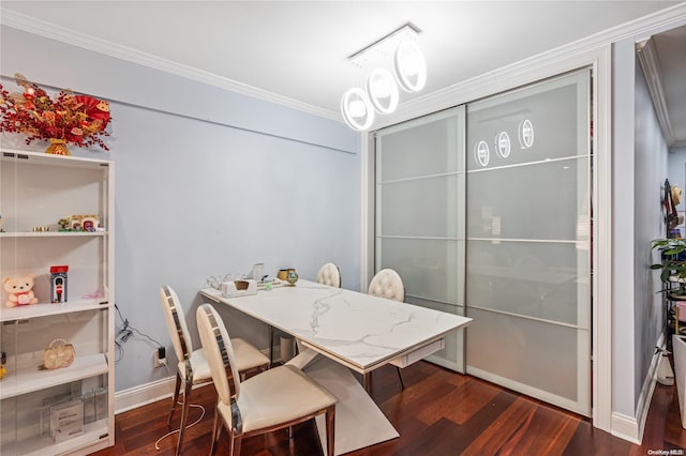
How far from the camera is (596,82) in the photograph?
203cm

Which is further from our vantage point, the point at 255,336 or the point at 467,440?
the point at 255,336

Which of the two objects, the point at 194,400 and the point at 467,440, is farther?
the point at 194,400

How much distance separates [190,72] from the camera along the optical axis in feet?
8.11

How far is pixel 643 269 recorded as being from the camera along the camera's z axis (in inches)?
90.6

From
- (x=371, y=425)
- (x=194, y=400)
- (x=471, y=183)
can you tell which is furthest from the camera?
(x=471, y=183)

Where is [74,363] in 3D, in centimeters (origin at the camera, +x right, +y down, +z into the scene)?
(-161, 81, 192)

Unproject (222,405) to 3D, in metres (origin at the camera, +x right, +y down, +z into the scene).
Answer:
(-0.53, 0.78, 1.41)

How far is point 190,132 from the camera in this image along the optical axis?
251 centimetres

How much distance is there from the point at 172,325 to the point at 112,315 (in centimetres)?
41

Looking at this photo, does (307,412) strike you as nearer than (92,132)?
Yes

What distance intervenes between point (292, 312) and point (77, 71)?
206cm

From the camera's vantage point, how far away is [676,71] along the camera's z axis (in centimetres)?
243

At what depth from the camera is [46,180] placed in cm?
196

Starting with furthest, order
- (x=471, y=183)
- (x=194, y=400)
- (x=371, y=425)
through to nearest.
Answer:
(x=471, y=183) > (x=194, y=400) > (x=371, y=425)

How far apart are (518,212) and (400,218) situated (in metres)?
1.16

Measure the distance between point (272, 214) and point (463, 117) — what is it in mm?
1904

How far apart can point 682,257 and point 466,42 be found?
3870 millimetres

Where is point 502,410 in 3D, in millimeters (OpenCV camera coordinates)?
(1097, 1259, 2209)

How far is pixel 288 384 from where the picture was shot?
159cm

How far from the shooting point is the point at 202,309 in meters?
1.39

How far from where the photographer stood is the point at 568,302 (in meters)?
2.21

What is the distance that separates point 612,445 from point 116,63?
3.92 meters
